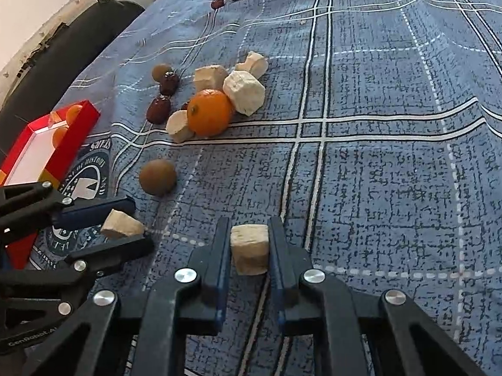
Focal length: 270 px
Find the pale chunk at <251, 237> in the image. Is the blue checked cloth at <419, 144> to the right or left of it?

Right.

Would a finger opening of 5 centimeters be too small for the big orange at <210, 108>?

No.

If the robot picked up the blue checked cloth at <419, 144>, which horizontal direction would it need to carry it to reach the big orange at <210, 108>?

Left.

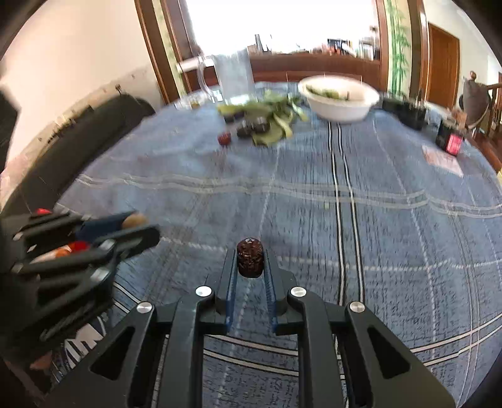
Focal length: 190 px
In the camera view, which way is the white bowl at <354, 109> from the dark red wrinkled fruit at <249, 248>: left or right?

Right.

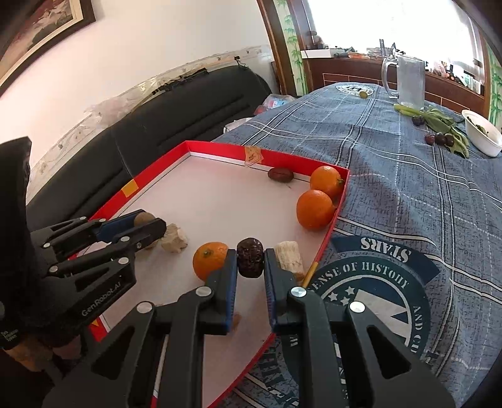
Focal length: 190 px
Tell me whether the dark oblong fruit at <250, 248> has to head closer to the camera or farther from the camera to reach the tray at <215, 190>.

Farther.

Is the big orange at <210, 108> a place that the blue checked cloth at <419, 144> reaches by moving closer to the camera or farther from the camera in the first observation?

Farther.

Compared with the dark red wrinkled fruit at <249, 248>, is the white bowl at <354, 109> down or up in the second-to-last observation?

Up.

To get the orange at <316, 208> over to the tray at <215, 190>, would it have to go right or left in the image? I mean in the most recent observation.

Left.

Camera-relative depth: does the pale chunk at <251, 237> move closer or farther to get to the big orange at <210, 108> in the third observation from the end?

Farther.

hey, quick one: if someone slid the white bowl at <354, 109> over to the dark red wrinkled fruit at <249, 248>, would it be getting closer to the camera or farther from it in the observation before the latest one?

Closer.

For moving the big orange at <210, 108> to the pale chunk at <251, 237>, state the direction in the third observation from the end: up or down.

Down.

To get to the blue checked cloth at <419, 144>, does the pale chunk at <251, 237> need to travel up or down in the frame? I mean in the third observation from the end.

Up.

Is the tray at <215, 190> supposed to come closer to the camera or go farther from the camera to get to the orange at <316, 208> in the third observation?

Closer.

